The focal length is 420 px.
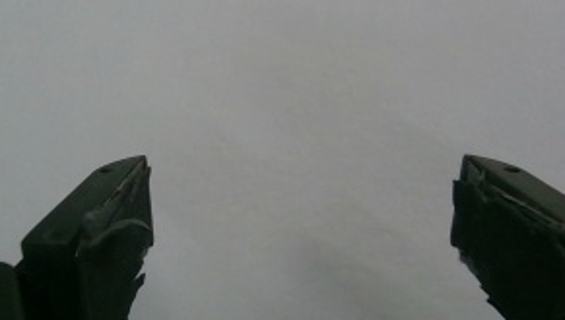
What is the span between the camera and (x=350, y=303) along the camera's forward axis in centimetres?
14.8

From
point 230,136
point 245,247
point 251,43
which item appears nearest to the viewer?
point 245,247

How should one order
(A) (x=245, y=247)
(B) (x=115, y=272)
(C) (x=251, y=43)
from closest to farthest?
(B) (x=115, y=272) < (A) (x=245, y=247) < (C) (x=251, y=43)

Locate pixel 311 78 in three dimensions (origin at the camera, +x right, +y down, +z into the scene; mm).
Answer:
(13, -36, 188)

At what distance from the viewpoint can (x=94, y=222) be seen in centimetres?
6.9

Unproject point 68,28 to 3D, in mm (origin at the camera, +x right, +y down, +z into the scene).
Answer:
(-107, -66, 207)

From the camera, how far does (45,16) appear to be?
211mm

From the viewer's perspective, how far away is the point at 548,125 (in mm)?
173

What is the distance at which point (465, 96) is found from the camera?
0.593ft

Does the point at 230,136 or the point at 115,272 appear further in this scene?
the point at 230,136

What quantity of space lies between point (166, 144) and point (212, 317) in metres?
0.073

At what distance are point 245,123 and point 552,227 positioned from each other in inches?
5.03

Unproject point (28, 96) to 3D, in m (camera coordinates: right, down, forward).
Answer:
(-0.118, -0.030, 0.191)

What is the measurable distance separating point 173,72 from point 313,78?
64 mm

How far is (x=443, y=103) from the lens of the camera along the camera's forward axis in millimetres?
179

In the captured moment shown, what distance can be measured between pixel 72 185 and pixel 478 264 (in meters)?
0.151

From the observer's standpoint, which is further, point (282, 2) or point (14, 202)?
point (282, 2)

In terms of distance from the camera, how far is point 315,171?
0.554 ft

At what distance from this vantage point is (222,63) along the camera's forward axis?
19.4 centimetres

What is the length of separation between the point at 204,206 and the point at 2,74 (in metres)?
0.124

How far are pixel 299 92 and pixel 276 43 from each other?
2.9 centimetres

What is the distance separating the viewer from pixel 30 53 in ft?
0.660
